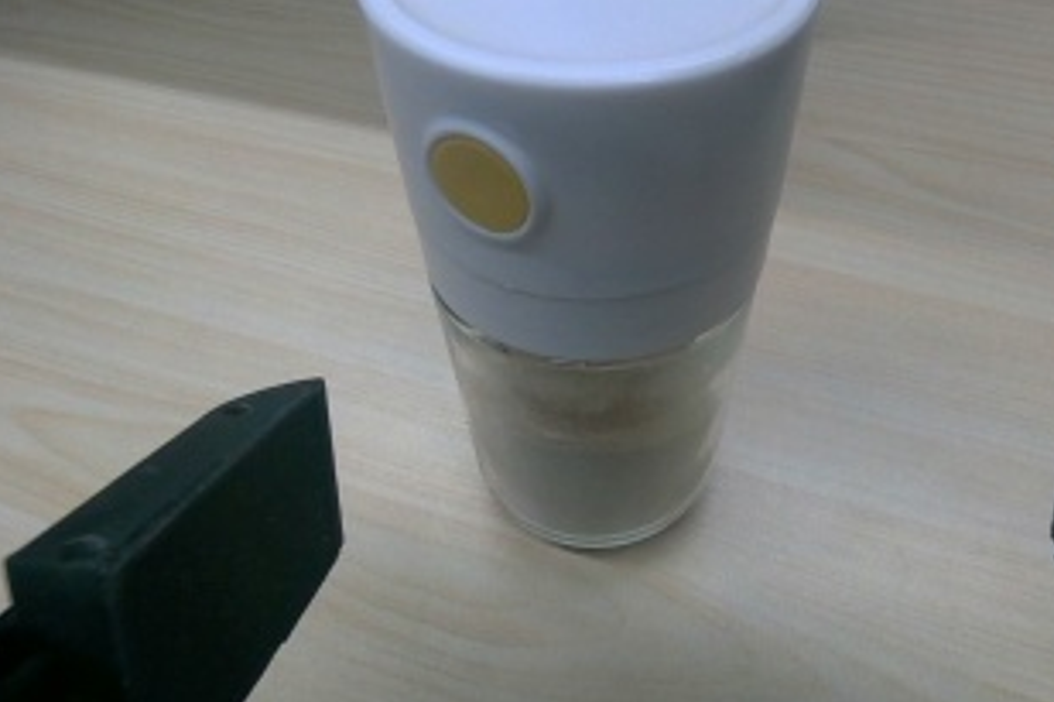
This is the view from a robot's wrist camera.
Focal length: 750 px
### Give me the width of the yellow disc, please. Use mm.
around 17mm

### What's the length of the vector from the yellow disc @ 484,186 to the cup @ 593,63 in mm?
around 25mm

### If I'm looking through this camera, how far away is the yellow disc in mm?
around 110mm

